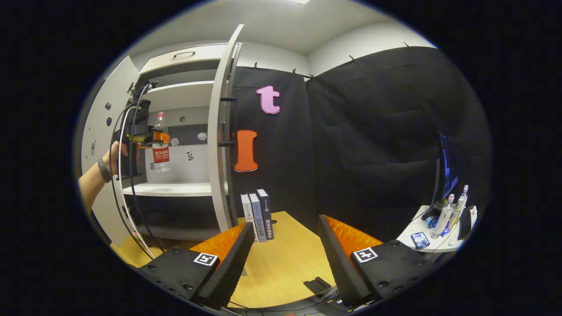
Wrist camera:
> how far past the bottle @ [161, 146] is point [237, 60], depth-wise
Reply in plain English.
With the bottle @ [161, 146] set to zero depth, point [237, 60] sits at 0.115 m.
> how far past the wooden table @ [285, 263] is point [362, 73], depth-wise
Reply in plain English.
With the wooden table @ [285, 263] set to zero depth, point [362, 73] sits at 0.279 m.
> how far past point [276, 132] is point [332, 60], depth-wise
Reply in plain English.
With point [276, 132] set to zero depth, point [332, 60] sits at 0.321 m.
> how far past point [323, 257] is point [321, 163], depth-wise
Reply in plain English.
With point [323, 257] set to zero depth, point [321, 163] sits at 0.652 m.
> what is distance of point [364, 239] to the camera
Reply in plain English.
The picture puts point [364, 239] at a depth of 0.081 m.
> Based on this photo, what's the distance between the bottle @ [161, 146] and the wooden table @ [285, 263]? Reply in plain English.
The estimated distance from the wooden table @ [285, 263] to the bottle @ [161, 146] is 0.663 m.
